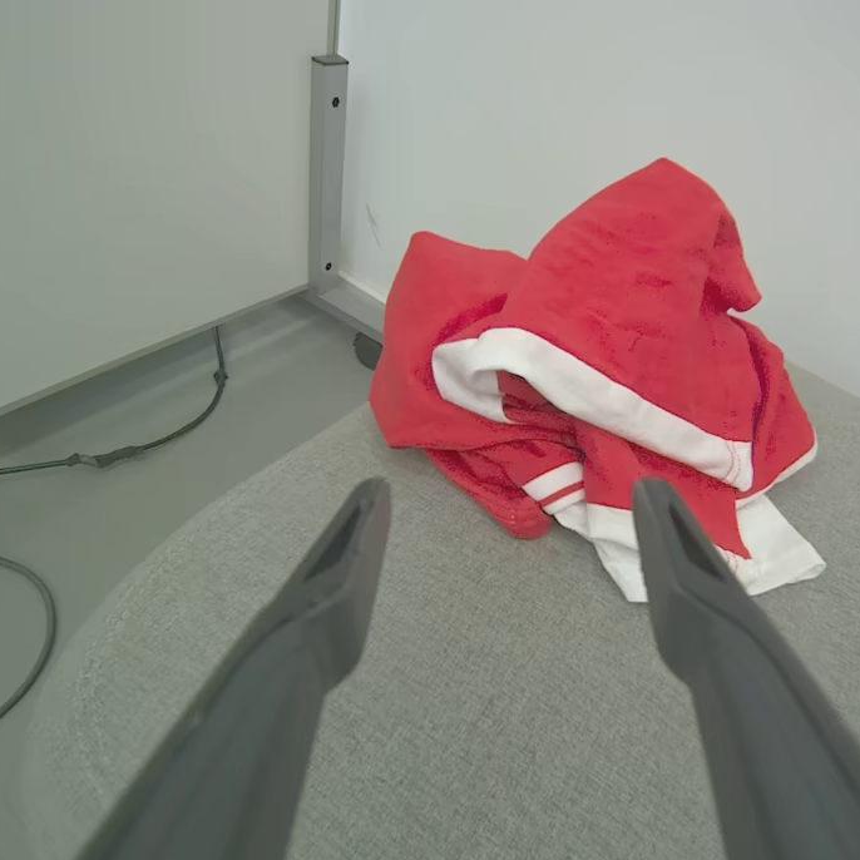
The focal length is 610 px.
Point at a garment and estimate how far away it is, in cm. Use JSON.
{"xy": [576, 377], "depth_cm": 25.2}
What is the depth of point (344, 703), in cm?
22.3
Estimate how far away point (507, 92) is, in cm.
65.5
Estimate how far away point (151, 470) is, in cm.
66.4
